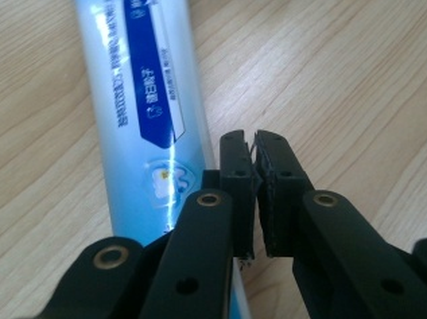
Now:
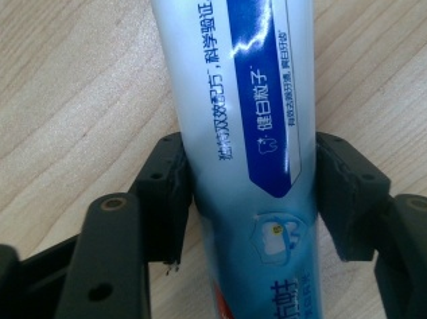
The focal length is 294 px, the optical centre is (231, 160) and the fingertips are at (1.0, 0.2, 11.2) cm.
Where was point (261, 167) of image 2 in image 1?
[151, 129]
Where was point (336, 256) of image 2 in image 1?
[264, 252]
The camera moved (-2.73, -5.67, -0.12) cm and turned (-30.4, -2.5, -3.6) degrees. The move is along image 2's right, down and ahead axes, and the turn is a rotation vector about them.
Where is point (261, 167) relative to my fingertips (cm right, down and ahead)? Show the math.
Match in image 1: (151, 129)
Lens distortion: small
Corrected for the turn = (151, 129) rotated by (30.4, 2.5, 3.6) degrees = (156, -62)
Disparity in y = -62 − 167 = -229 px
Pixels from centre = -62 − 160 = -222 px
Depth = (focal length × move down − pixels from centre × move ahead) / disparity = (294 × (-5.67) − (-222) × (-0.12)) / (-229) = (-1666.98 − 26.64) / (-229) = -1693.62 / (-229) = 7.4 cm
Right of the camera = (x − centre x) × depth / focal length = (261 − 231) × 7.4 / 294 = 0.8 cm
Down from the camera = (y − centre y) × depth / focal length = (167 − 160) × 7.4 / 294 = 0.2 cm
From the fingertips = (right, down, depth) − fingertips = (0.8, 0.2, 7.4) − (1.0, 0.2, 11.2) = (-0.2, 0.0, -3.8) cm
Between the fingers? maybe
